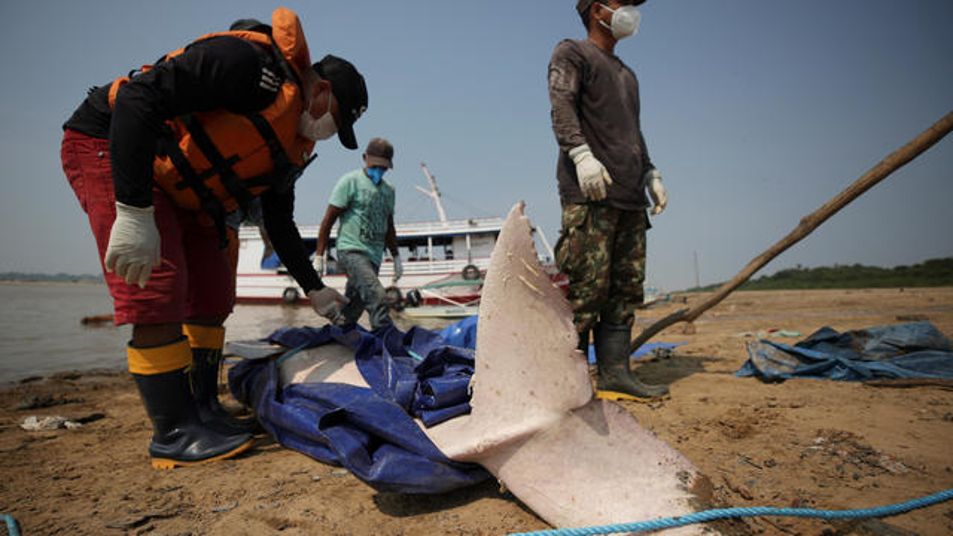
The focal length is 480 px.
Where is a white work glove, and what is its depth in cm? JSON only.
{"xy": [133, 244], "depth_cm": 124.9}
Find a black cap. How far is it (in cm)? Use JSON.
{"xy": [344, 94], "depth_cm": 154.0}
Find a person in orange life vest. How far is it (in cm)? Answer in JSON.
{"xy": [186, 200], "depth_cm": 145.4}
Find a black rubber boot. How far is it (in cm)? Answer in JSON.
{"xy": [182, 425], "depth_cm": 136.7}
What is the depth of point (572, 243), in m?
1.866
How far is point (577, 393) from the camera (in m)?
0.960
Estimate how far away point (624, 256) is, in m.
1.992
